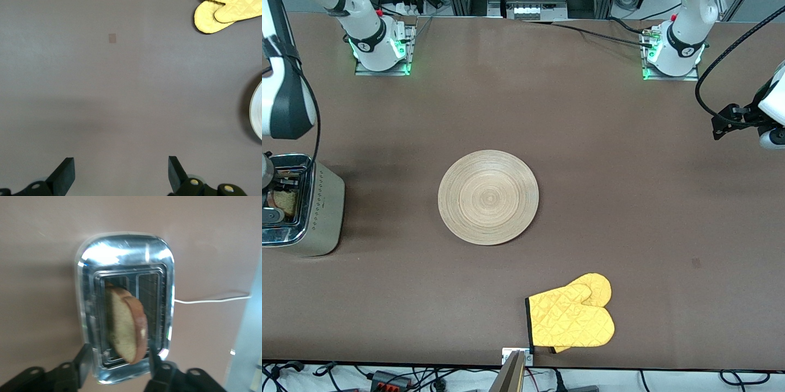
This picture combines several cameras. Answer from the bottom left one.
Operator: How far is the bread at [124, 324] from where the picture was taken (cm)? Just the number.
Robot: 22.0
Operator: The gripper should point straight at the bread at [124, 324]. How far must it move in each in-plane direction (cm)?
Robot: right by 0.1, then up by 1.2
